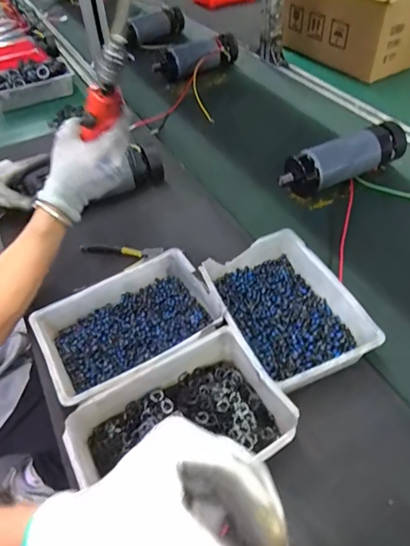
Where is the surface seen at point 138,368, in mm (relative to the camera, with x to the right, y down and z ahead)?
(-71, 101, 450)

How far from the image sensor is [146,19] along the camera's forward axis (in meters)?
1.268

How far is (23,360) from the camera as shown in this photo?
0.729m

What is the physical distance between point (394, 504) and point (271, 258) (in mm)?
320

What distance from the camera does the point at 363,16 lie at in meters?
0.961

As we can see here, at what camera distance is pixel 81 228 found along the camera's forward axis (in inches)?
26.59

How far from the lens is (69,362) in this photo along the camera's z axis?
19.57 inches

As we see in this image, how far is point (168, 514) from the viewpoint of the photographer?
227 millimetres

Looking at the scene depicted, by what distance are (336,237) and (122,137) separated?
1.163 ft

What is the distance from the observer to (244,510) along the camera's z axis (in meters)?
0.193

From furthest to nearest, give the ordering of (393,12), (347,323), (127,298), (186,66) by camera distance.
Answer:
(186,66) > (393,12) > (127,298) > (347,323)

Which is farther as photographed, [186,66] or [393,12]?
[186,66]

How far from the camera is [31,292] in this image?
537 mm

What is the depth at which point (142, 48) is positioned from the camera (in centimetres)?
132.4

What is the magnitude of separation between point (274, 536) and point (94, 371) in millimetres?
347

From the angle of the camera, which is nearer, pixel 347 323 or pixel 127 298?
pixel 347 323

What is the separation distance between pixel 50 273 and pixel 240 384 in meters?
0.344

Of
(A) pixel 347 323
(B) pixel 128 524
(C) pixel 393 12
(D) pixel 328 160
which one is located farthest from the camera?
(C) pixel 393 12

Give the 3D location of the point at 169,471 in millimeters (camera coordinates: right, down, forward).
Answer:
(-20, 112, 240)

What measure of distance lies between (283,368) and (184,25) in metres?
1.267

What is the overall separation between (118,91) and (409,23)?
0.820 metres

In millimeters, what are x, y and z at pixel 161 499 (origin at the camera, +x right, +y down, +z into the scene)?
(-24, 125, 234)

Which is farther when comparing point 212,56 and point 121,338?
point 212,56
